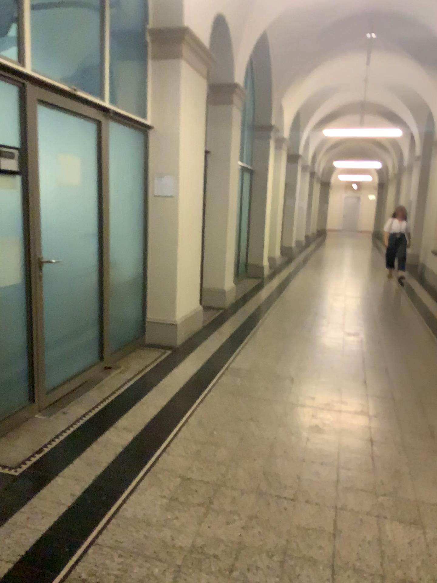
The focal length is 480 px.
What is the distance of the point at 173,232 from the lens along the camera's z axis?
4.84 m

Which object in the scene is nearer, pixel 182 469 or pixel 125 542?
pixel 125 542

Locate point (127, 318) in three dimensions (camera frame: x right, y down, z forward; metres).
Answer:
(-0.87, 0.33, 4.59)

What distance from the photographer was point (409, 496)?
251 centimetres

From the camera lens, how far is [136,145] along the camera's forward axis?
4473 millimetres

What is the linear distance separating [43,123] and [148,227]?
177 cm

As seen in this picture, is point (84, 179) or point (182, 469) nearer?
point (182, 469)

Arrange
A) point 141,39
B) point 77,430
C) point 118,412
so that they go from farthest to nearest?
point 141,39 > point 118,412 > point 77,430

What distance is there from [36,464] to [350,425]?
2047mm

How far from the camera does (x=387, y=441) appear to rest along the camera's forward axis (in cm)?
311

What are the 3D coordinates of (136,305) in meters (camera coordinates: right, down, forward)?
(-0.81, 0.20, 4.73)

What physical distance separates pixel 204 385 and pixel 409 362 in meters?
2.17

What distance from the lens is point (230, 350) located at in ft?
15.9

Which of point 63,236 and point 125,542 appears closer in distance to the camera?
point 125,542

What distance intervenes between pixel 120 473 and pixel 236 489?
64cm

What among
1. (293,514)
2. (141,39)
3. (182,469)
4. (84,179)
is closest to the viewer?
(293,514)

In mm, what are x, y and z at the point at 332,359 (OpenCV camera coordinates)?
(1142, 744, 4734)

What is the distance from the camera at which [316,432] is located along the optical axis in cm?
319

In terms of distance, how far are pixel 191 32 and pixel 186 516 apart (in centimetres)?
418

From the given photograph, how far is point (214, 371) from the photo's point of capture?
428 cm

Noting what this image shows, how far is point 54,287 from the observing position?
3.37m

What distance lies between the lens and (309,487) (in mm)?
2549

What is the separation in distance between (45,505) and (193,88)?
3966mm
